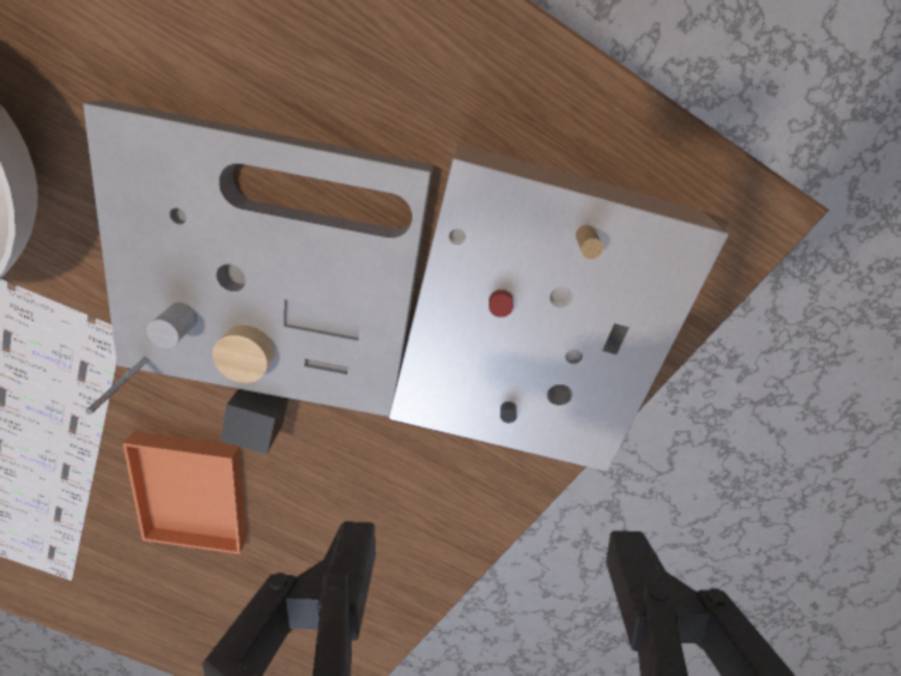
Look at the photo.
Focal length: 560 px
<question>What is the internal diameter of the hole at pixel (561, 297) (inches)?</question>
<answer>about 0.5 inches</answer>
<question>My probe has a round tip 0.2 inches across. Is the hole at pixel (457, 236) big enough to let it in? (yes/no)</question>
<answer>yes</answer>
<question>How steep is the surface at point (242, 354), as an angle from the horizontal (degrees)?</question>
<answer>about 0 degrees</answer>
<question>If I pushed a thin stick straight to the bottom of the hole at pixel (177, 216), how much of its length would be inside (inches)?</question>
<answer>about 0.3 inches</answer>
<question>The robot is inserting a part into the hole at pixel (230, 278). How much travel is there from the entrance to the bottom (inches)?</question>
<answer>about 0.5 inches</answer>
